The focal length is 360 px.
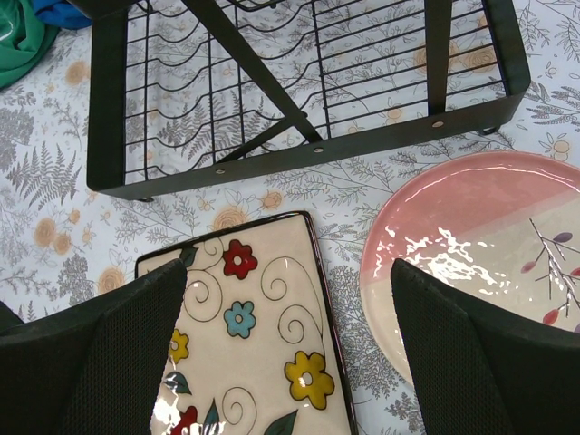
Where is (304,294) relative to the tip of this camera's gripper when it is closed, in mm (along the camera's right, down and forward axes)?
(15, 47, 177)

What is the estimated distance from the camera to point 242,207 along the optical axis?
14.93 inches

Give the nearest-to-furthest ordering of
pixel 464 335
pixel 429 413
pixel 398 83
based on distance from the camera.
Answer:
pixel 464 335 → pixel 429 413 → pixel 398 83

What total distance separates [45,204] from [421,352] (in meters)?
0.544

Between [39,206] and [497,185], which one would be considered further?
[39,206]

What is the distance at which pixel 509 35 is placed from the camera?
0.276m

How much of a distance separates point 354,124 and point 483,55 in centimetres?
12.7

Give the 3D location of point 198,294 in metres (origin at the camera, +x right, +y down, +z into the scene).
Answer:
(-0.095, 0.075, 0.369)

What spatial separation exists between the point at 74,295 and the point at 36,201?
6.36 inches

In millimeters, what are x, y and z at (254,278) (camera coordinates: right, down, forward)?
(-35, 56, 349)

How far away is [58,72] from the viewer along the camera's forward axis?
53.6 centimetres

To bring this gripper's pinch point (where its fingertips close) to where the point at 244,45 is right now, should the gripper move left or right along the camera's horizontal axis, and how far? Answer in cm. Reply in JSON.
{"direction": "left", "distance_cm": 2.1}

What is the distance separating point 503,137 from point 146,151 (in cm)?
38.6

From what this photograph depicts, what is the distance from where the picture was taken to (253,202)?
37.6 centimetres

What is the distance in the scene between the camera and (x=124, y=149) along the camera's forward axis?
420mm

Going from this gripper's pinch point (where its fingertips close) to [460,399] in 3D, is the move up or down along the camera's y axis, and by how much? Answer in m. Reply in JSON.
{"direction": "down", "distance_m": 0.024}

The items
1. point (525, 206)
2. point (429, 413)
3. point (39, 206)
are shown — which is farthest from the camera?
point (39, 206)

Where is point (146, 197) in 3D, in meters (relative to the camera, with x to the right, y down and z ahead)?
(-0.164, -0.028, 0.405)

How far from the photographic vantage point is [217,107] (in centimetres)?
41.0

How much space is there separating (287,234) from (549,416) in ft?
0.938

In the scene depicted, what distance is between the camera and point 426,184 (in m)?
0.307

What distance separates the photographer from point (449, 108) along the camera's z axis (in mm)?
320

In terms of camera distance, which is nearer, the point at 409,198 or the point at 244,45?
the point at 244,45

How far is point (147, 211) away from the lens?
0.425 metres

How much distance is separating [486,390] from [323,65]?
0.359 m

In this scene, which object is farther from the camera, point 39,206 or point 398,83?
point 39,206

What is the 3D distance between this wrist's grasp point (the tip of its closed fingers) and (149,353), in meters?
0.062
